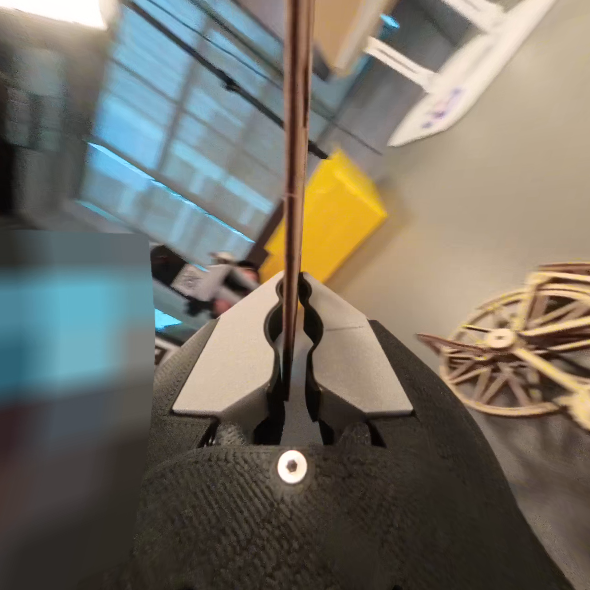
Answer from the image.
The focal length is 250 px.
- the point at column 262, row 236 vs the point at column 577, row 462 farther: The point at column 262, row 236.
- camera depth of the point at column 322, row 272: 0.416 m.
- distance camera to the point at column 167, row 88: 2.362 m.
- farther item, the point at column 430, row 356 vs the point at column 395, row 232: The point at column 395, row 232.
- sensor-to-point at column 169, row 185 distance: 2.831 m.
